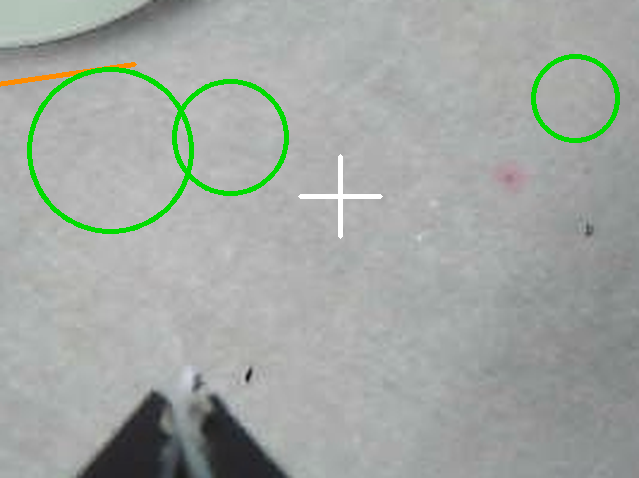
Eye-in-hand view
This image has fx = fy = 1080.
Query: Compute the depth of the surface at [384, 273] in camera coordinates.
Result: It's 43.0 cm away.
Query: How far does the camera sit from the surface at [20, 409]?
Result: Somewhere near 39.4 cm.
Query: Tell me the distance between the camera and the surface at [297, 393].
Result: Its depth is about 41.4 cm.
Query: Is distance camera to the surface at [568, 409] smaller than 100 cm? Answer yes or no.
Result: yes
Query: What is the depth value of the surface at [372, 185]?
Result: Close to 43.7 cm.
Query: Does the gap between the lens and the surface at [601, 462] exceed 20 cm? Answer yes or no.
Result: yes
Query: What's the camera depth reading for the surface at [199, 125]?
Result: Roughly 43.1 cm.
